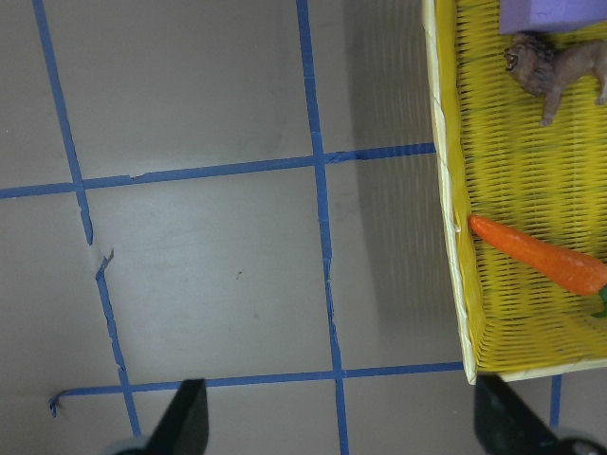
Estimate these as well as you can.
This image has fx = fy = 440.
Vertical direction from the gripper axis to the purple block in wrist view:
Up
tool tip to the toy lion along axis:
0.220 metres
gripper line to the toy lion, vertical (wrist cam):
Up: 0.166 metres
